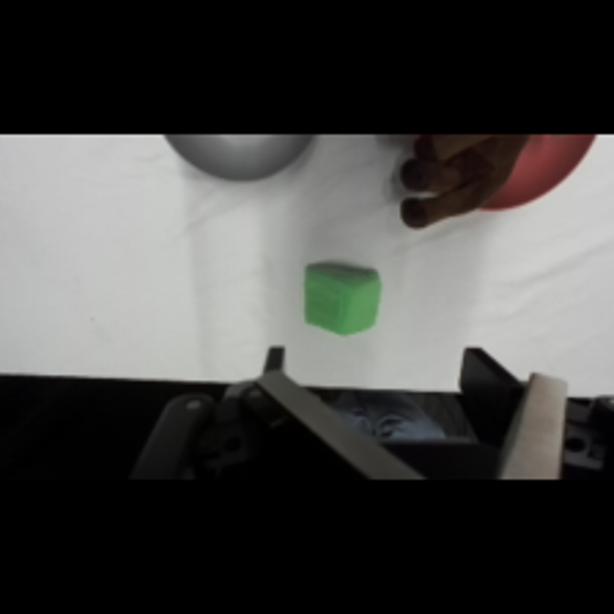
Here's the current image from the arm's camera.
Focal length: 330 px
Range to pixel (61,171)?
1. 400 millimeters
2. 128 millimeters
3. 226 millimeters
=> 1.
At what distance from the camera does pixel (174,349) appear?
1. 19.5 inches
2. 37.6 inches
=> 1.
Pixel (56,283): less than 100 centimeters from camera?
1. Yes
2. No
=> 1.
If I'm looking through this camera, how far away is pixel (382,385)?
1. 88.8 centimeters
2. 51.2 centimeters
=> 2.
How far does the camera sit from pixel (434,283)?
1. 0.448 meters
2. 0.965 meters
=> 1.
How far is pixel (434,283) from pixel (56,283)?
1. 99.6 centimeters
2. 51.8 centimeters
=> 2.
